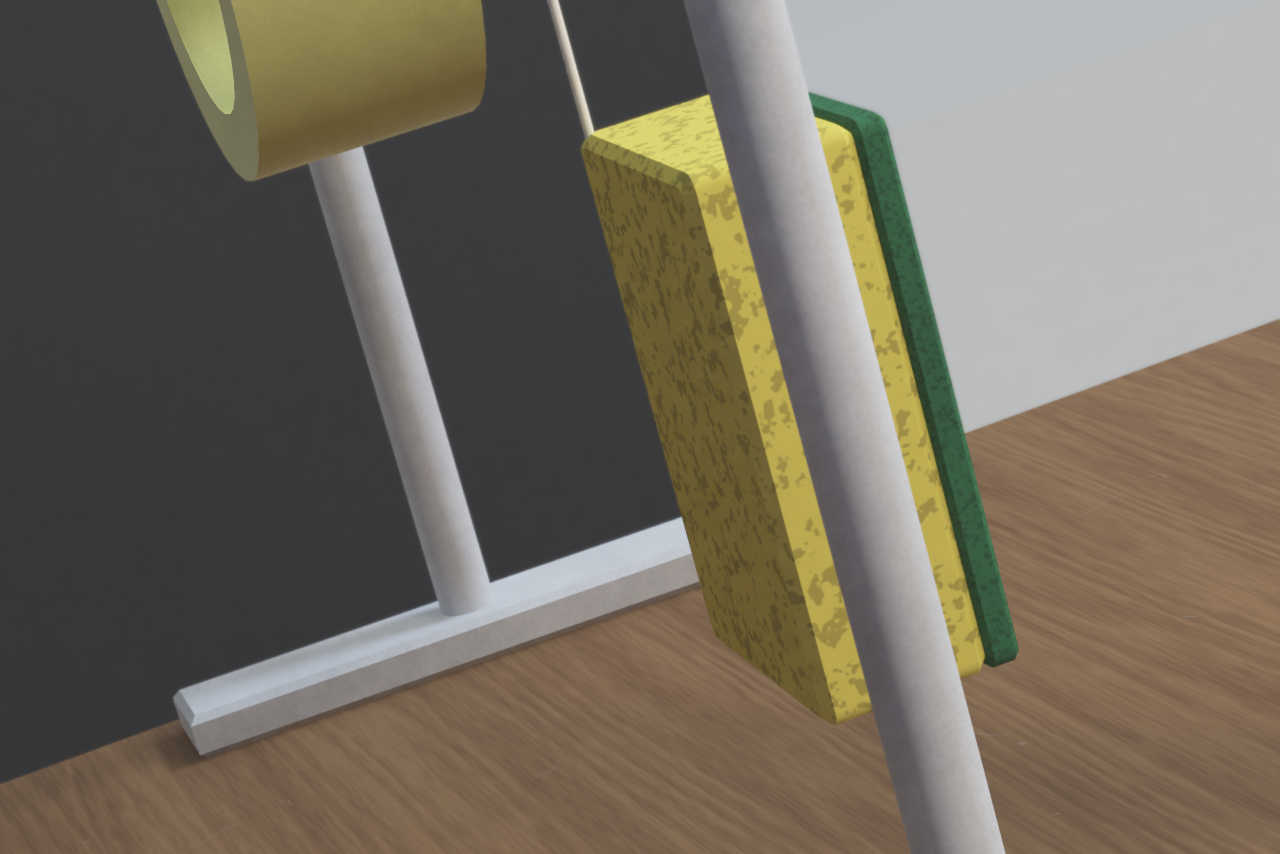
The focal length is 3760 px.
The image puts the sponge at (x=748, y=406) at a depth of 63 centimetres.
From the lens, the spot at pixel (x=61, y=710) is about 178 centimetres away.
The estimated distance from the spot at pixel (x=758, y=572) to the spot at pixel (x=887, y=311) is 5 centimetres.
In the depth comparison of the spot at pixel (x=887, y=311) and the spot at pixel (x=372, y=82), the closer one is the spot at pixel (x=887, y=311).
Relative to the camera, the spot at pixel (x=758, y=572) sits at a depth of 66 centimetres.
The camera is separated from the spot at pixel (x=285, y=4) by 72 centimetres.
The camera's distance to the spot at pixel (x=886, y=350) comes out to 64 centimetres.
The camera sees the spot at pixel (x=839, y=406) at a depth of 57 centimetres.
